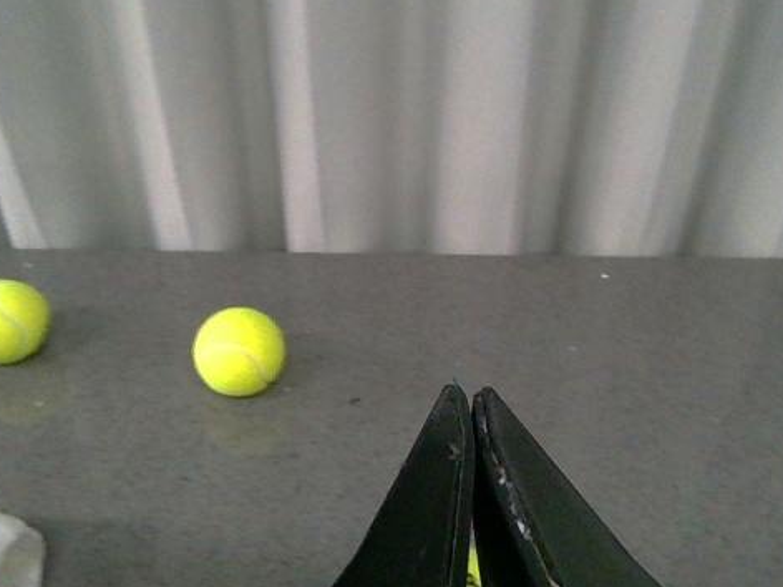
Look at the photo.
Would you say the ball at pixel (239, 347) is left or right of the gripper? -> left
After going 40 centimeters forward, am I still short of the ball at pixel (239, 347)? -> Nope.
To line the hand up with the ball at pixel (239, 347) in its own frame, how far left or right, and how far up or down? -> Left by 12.7 centimeters, down by 23.0 centimeters.
